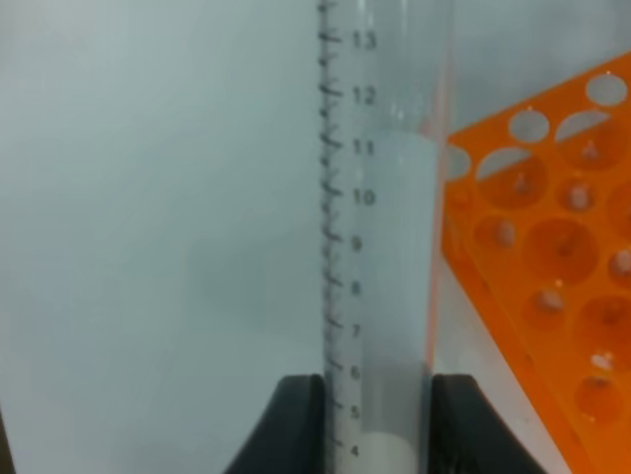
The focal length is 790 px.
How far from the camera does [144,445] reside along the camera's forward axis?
1.144ft

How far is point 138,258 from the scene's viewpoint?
389 mm

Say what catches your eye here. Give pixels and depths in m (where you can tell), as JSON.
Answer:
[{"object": "rack", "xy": [613, 347], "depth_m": 0.302}, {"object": "test tube", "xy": [377, 241]}]

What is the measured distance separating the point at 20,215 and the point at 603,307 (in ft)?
0.928

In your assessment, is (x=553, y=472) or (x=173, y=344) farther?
(x=173, y=344)

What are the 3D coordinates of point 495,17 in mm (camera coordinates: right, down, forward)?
(93, -113, 409)

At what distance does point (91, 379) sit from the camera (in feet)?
1.201

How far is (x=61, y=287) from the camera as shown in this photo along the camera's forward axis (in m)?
0.389

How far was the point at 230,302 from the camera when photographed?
371 mm

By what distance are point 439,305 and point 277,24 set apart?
0.607 ft

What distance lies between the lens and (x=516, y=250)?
0.314 metres

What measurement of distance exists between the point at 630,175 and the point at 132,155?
0.242 metres

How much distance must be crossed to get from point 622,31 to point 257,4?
0.194 m

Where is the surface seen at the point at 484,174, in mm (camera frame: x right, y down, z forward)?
(74, -28, 348)

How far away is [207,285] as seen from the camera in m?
0.377

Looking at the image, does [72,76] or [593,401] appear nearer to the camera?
[593,401]

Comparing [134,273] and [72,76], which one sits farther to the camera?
[72,76]

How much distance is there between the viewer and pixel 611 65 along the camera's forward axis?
0.342m
